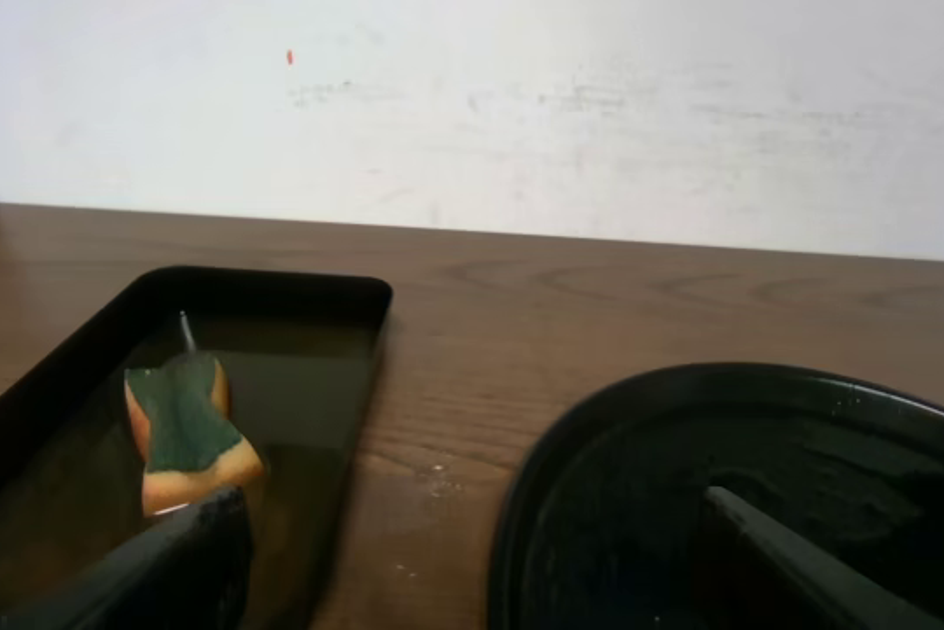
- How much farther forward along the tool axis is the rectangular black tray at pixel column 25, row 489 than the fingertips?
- 0.150m or so.
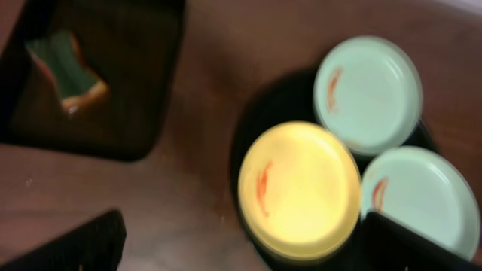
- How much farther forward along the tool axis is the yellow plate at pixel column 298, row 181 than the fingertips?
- 0.225m or so.
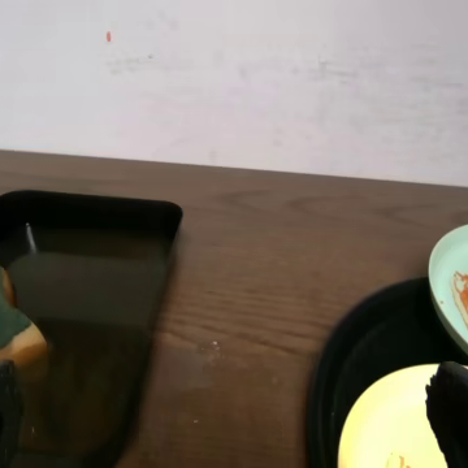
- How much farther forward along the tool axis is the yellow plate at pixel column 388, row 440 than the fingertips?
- 0.105m or so.
